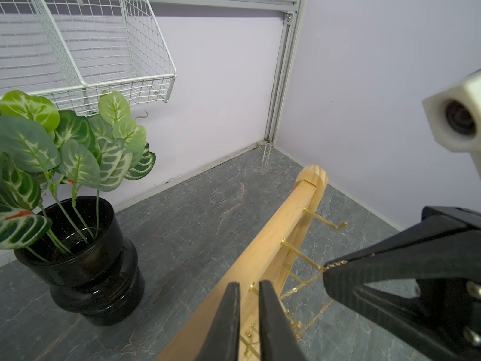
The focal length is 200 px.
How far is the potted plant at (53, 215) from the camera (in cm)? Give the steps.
Actual size ≈ 22.6 cm
Edge pixels: (53, 299), (55, 106)
Size in the image = √((55 - 53)² + (299 - 106)²) = 193 px
Distance from the camera = focal length · actual size / size in the image = 200 · 22.6 / 193 = 23.4 cm
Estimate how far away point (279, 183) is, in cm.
61.0
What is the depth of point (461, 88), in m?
0.082
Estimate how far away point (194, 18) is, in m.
0.425
